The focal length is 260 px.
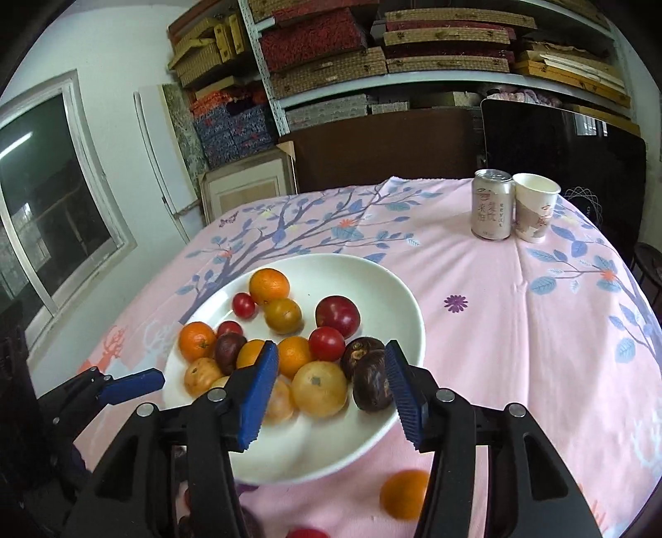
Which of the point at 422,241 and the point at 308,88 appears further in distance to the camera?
the point at 308,88

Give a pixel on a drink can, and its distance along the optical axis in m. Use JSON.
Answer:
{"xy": [491, 204], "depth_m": 0.276}

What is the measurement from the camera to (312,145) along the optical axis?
1063mm

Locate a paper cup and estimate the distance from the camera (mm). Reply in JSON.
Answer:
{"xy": [534, 206], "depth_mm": 243}

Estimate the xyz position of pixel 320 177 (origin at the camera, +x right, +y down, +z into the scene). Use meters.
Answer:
(-0.059, -0.494, 1.133)

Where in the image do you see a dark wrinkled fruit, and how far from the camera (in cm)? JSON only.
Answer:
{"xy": [370, 385], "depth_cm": 15.4}

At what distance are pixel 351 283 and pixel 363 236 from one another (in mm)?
132

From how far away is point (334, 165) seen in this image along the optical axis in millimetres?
1084

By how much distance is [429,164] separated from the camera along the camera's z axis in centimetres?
94.4

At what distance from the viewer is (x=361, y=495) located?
0.420 feet

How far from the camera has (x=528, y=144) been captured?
0.65m

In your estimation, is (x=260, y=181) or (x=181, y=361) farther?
(x=260, y=181)

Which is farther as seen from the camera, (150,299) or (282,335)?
(150,299)

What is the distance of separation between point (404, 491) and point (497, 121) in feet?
3.55

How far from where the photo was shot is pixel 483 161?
2.772 ft

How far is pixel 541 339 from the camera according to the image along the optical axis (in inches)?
6.75

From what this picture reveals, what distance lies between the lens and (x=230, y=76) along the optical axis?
1043 mm

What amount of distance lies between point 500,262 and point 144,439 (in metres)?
0.35

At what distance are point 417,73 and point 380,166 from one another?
47.4 centimetres

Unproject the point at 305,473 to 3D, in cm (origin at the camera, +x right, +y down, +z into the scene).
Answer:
(-1.7, 11.7, 12.4)
